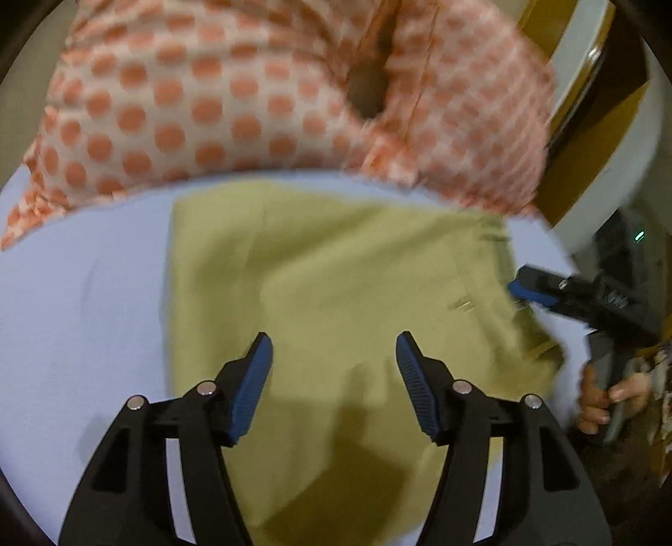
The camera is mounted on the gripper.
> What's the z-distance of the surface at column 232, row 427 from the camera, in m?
0.062
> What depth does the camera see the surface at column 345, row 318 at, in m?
0.158
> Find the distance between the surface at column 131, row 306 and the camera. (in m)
0.135
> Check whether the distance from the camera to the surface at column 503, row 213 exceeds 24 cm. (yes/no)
yes
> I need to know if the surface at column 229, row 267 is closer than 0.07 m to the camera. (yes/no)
no
